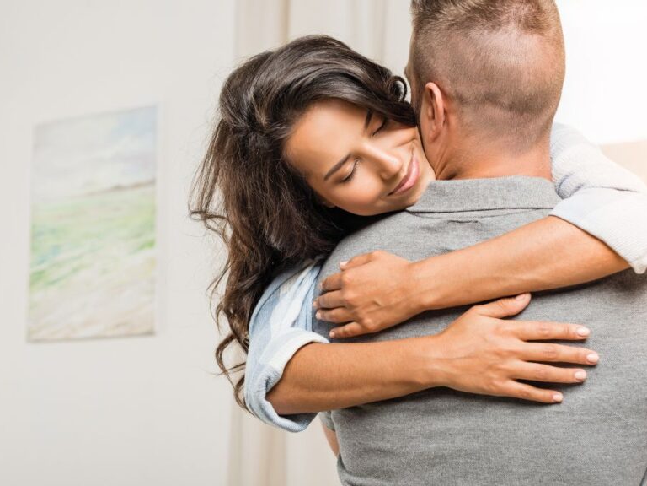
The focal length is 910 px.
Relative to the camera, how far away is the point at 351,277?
1.07 metres

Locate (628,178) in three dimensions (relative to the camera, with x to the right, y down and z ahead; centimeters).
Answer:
(35, -7, 103)

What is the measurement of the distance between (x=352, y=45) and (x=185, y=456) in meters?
1.55

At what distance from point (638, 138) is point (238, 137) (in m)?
1.43

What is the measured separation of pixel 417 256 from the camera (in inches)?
42.2

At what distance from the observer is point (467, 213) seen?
1037mm

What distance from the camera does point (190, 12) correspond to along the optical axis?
11.2 ft

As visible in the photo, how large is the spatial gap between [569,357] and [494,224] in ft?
0.58

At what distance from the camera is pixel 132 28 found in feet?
11.8

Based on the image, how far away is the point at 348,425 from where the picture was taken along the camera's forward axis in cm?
110

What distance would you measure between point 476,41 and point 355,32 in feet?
5.97

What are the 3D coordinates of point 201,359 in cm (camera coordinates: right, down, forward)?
(-43, 41, 322)

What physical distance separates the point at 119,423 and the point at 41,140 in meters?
1.25

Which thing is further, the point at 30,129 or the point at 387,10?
the point at 30,129

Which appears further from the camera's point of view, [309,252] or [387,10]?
[387,10]

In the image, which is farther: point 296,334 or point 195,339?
point 195,339

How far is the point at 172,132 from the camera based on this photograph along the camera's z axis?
133 inches

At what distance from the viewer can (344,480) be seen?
112 centimetres

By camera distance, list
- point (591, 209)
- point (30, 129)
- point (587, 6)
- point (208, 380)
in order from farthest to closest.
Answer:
point (30, 129), point (208, 380), point (587, 6), point (591, 209)

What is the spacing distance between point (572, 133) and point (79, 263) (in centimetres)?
278

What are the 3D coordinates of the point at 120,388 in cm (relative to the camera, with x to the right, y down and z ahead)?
(-77, 55, 342)

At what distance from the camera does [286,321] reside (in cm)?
116

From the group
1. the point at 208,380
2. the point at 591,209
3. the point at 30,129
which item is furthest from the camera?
the point at 30,129
